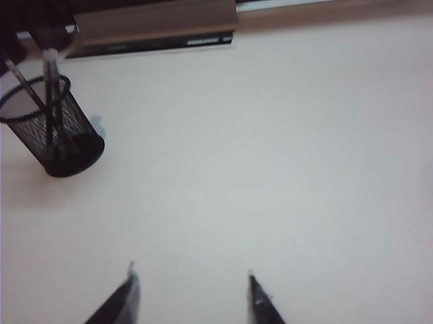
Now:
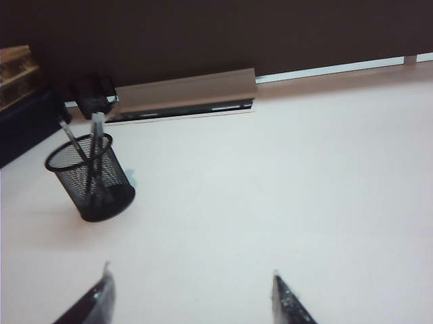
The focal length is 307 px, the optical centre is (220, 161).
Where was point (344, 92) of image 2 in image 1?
[334, 24]
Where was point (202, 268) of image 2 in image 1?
[181, 227]
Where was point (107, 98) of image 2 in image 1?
[66, 28]
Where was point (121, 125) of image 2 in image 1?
[84, 62]
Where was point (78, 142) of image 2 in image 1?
[31, 86]
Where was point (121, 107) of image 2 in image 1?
[83, 39]
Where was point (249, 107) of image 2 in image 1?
[229, 42]
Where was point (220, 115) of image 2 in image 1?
[195, 50]
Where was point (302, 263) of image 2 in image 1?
[285, 221]
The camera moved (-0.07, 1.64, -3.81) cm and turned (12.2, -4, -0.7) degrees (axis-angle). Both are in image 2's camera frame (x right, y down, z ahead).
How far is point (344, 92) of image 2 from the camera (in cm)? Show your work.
In image 1: (334, 24)
Lens distortion: small
With the camera's turn undone = (334, 24) rotated by (-12.2, 4, 0.7) degrees = (352, 95)
Parallax in x = 352 - 344 = 8 px, too small to triangulate
Depth ≈ 60.8 cm
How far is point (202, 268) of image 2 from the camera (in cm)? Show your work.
In image 1: (181, 227)
Lens distortion: small
With the camera's turn undone = (181, 227) rotated by (-12.2, 4, 0.7) degrees = (199, 299)
Parallax in y = 299 - 268 = 31 px
Pixels from centre = 299 - 161 = 138 px
Depth = (focal length × move down - pixels from centre × move ahead) / parallax = (307 × 1.64 - 138 × (-3.81)) / 31 = (503.48 - (-525.78)) / 31 = 1029.26 / 31 = 33.2 cm
